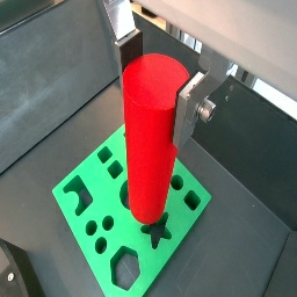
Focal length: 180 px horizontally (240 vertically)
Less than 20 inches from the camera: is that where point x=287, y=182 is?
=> Yes
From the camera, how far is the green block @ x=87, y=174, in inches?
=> Approximately 15.1 inches
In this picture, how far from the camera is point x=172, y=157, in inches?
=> Approximately 6.4 inches
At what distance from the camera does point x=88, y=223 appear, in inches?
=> Approximately 13.5 inches
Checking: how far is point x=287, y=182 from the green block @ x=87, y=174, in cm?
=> Approximately 39.5 centimetres
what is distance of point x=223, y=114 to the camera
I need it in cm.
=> Approximately 38.2 centimetres
